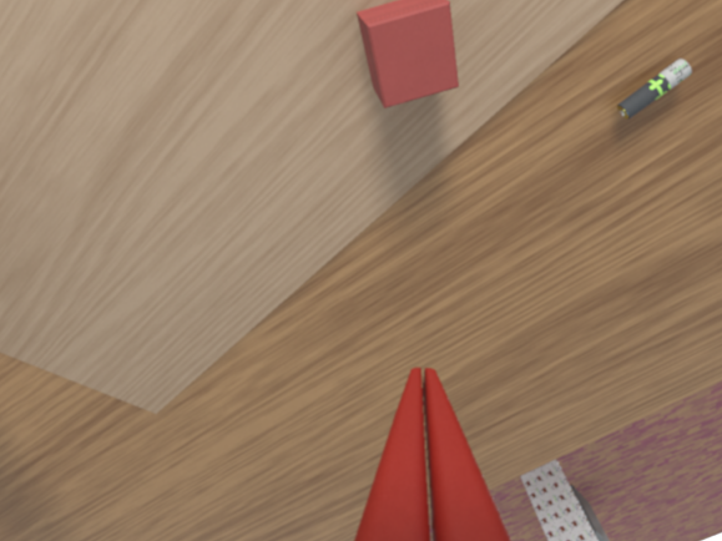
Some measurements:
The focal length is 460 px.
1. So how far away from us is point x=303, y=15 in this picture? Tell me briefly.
It's roughly 29.0 cm from the lens.
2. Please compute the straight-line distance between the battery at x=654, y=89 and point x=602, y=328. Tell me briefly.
That's roughly 27.1 cm.
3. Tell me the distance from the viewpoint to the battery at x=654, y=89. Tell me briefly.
33.9 cm from the camera.
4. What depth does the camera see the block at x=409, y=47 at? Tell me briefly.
26.5 cm, roughly.
